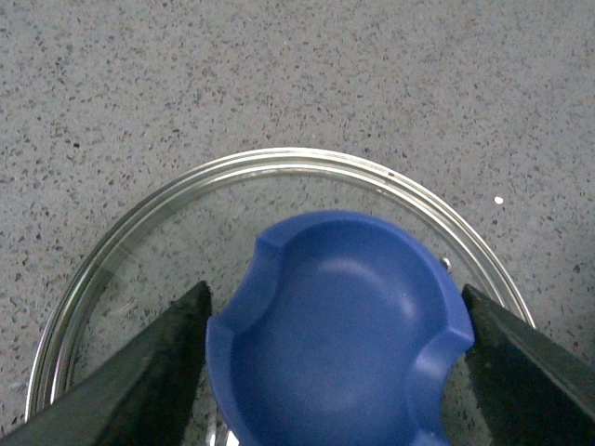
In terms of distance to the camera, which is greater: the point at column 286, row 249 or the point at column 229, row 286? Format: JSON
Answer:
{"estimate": "point at column 229, row 286"}
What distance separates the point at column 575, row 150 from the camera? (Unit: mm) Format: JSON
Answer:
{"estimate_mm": 193}
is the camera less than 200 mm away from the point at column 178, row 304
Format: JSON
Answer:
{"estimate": true}
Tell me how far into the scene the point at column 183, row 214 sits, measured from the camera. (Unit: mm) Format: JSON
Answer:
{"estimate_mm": 144}
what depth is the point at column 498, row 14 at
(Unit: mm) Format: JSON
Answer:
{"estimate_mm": 242}
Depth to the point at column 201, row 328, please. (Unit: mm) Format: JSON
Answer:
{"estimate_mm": 90}
